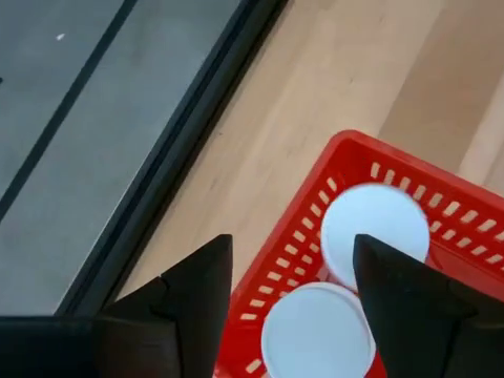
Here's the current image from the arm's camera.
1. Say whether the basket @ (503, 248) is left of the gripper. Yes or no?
no
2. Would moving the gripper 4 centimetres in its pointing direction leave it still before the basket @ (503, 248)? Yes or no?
no
